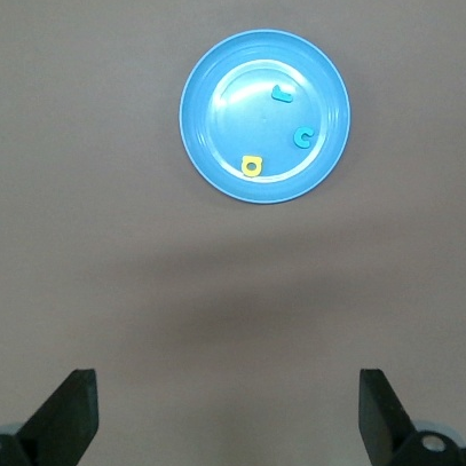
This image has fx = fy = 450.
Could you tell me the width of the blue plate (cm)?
19.7

